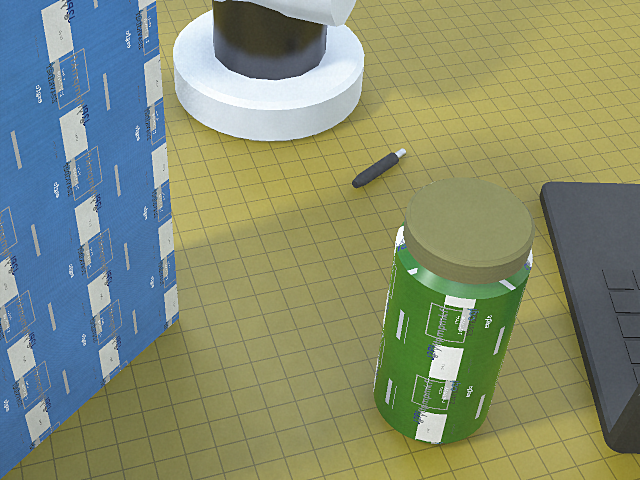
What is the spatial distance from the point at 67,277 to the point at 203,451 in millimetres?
120

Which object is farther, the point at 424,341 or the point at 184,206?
the point at 184,206

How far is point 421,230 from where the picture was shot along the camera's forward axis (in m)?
0.429

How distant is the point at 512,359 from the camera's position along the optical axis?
1.836 feet

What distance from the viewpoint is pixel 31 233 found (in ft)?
1.378

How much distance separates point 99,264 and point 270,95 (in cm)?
23.8

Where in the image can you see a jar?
(451, 307)

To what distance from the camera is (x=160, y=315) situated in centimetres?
54.7

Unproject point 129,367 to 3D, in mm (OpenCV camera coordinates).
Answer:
(-106, 71, 541)

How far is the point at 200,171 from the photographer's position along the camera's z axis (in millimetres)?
662

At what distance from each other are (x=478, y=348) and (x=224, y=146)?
293 mm

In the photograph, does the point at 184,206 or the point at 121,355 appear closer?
the point at 121,355

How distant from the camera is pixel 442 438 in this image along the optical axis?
0.505m

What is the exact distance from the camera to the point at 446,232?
429 millimetres

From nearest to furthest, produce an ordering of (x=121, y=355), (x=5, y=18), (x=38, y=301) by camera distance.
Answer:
(x=5, y=18) → (x=38, y=301) → (x=121, y=355)

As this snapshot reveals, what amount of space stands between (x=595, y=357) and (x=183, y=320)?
23.8cm

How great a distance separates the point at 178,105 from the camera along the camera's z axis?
71.4 centimetres

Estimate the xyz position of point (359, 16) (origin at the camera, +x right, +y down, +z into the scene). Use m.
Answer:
(0.033, -0.188, 0.815)
